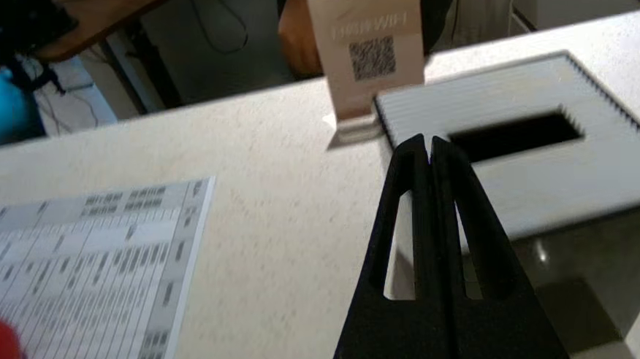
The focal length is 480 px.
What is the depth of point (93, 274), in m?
0.408
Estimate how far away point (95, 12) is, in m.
1.005
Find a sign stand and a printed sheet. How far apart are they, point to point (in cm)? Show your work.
Sign stand: pixel (366, 40), depth ≈ 46.0 cm
Printed sheet: pixel (58, 273), depth ≈ 41.2 cm
Difference in the image plane ≈ 34.2 cm
Depth difference = 46.0 − 41.2 = 4.8 cm
Total distance = √(difference in the image plane² + depth difference²) = √(34.2² + 4.8²) = 34.5 cm
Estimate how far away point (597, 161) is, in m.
0.237
